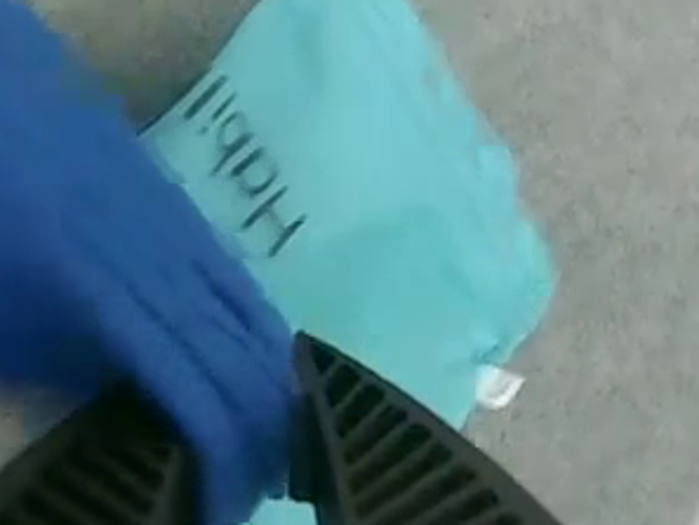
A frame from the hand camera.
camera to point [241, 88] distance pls 30.6 cm or so.
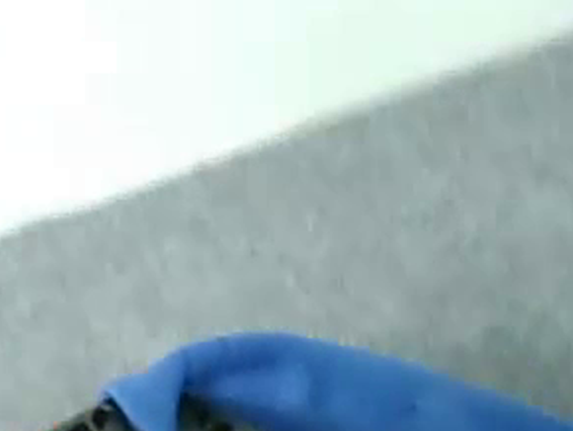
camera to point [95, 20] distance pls 45.4 cm or so.
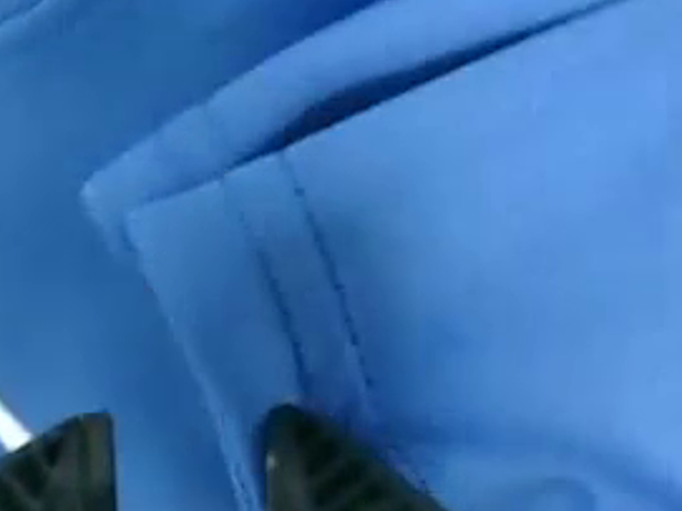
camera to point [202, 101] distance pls 13.8 cm or so.
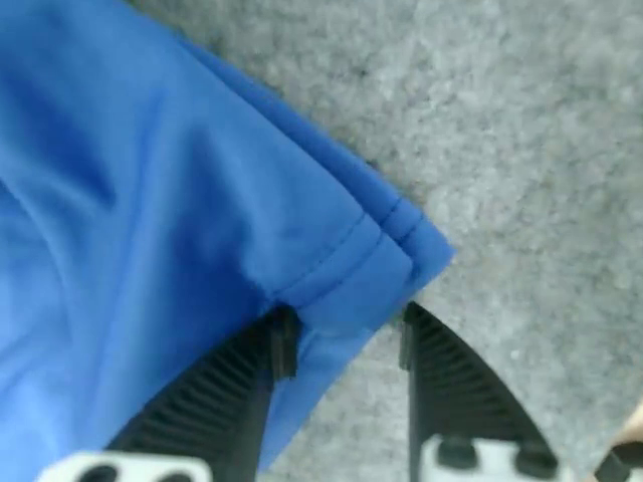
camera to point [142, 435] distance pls 8.3 cm or so.
